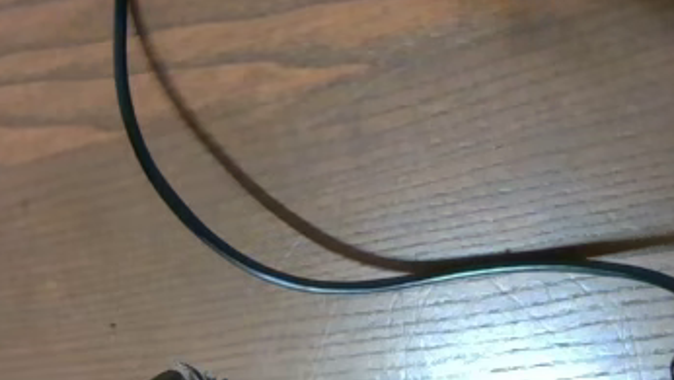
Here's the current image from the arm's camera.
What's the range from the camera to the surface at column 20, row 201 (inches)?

11.2

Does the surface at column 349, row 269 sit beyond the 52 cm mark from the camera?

no

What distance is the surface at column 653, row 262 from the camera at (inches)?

7.2

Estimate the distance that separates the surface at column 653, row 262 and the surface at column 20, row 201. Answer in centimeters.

25.0

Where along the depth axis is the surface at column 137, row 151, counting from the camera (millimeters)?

255

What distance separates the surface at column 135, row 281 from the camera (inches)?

10.5

